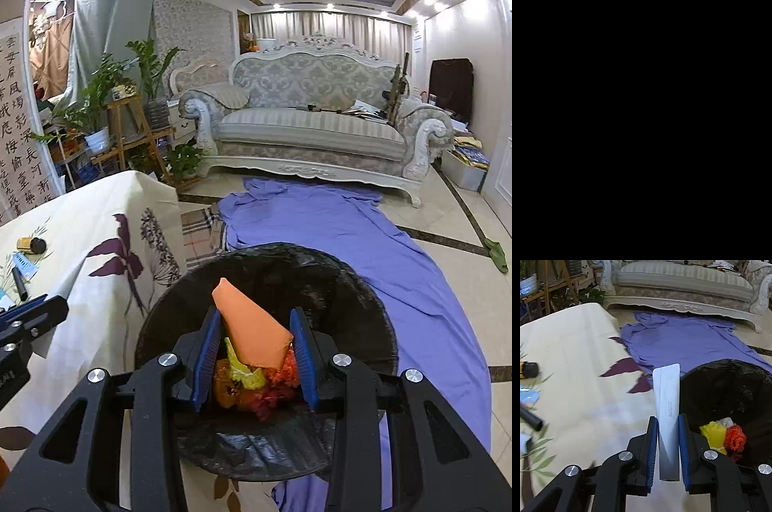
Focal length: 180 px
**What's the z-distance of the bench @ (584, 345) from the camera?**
25.2 centimetres.

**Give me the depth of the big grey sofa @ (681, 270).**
126.4 centimetres.

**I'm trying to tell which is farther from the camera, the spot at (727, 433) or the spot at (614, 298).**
The spot at (614, 298).

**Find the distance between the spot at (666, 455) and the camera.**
10.8 centimetres.

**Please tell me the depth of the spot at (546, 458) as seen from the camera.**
14.1 centimetres.

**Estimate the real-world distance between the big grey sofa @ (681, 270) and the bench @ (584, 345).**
142.8 centimetres.

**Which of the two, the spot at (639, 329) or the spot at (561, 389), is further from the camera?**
The spot at (639, 329).

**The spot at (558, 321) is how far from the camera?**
31.7 centimetres.

